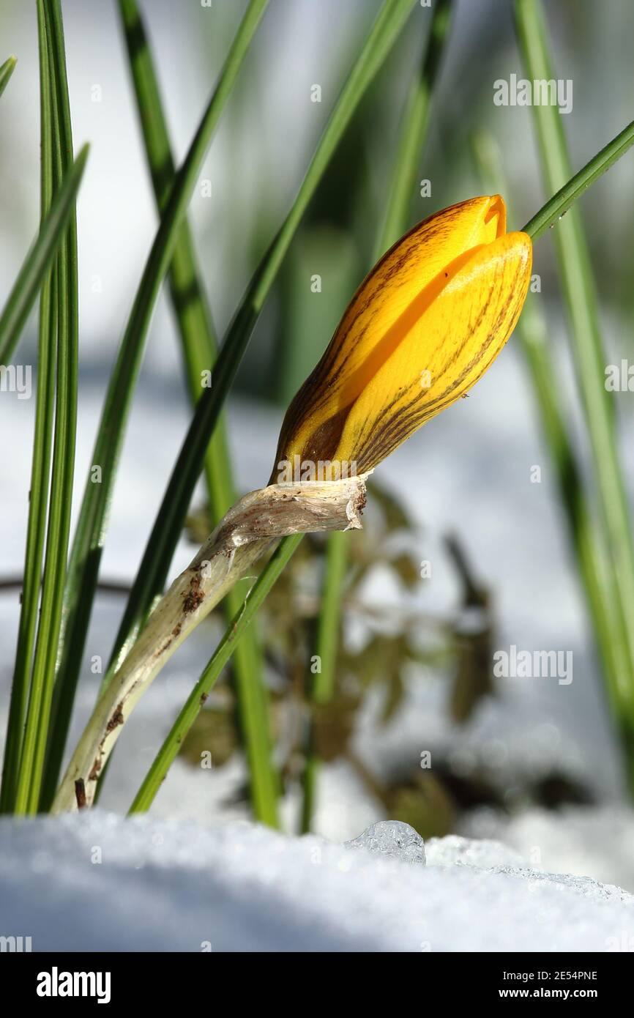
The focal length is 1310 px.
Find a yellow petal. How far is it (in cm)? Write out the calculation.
Position in the image: (383, 316)
Opposite edges: (276, 459), (495, 195)
Span in pixels = √((495 - 276)² + (459 - 195)²) = 343 px
Real span ≈ 3.4 cm
Distance = focal length · real span / span in pixels = 1310 · 3.4 / 343 = 13.0 cm
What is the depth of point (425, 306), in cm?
12.6
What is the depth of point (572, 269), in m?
0.225
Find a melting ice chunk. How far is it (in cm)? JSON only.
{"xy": [392, 841], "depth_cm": 16.0}
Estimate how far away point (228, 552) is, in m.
0.134
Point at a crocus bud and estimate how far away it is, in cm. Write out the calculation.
Position in the image: (408, 341)
Opposite edges: (294, 480), (504, 205)
Span in pixels = √((504 - 294)² + (480 - 205)²) = 346 px
Real span ≈ 3.4 cm
Distance = focal length · real span / span in pixels = 1310 · 3.4 / 346 = 12.9 cm
